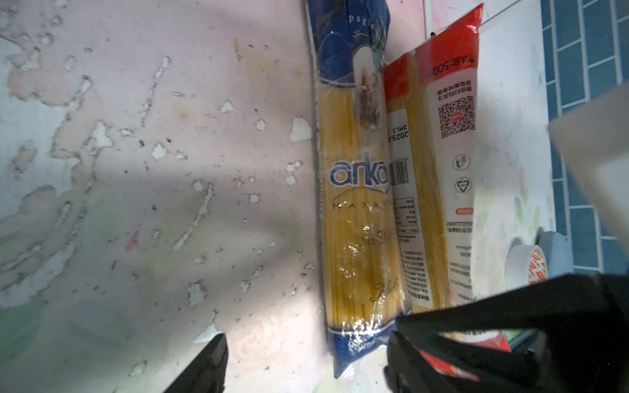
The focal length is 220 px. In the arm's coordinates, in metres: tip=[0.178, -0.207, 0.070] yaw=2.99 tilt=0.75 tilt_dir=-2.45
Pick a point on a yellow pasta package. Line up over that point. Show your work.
Yellow pasta package: at (348, 25)
Spot straight below the gripper: (260, 297)
Error right in the picture: about 0.051 m
Error up in the picture: about 0.175 m
Picture right, in the arm's axes = (cos(yaw), sin(yaw)) = (cos(2.99), sin(2.99)) = (-0.989, 0.151)
Picture up, in the arm's axes = (-sin(yaw), cos(yaw)) = (-0.151, -0.989)
Move = error right * picture right + error up * picture up = 0.051 * (-0.989, 0.151) + 0.175 * (-0.151, -0.989) = (-0.077, -0.165) m
New position = tip + move = (0.178, -0.207) + (-0.077, -0.165) = (0.101, -0.372) m
Distance to move = sqrt((-0.077)^2 + (-0.165)^2) = 0.182 m
Lined up before the move (within 0.02 m)? 0.182 >= 0.02, so no
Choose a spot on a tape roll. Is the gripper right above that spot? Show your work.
Tape roll: at (525, 269)
Spot straight below the gripper: (260, 297)
Error right in the picture: about 0.395 m
Error up in the picture: about -0.018 m, ignoring height (the point only appears above the landing spot because of the viewpoint)
Picture right, in the arm's axes = (cos(yaw), sin(yaw)) = (cos(2.99), sin(2.99)) = (-0.989, 0.151)
Picture up, in the arm's axes = (-sin(yaw), cos(yaw)) = (-0.151, -0.989)
Move = error right * picture right + error up * picture up = 0.395 * (-0.989, 0.151) + (-0.018) * (-0.151, -0.989) = (-0.388, 0.077) m
New position = tip + move = (0.178, -0.207) + (-0.388, 0.077) = (-0.210, -0.130) m
Distance to move = sqrt((-0.388)^2 + 0.077^2) = 0.396 m
Lined up (within 0.02 m)? 0.396 >= 0.02, so no
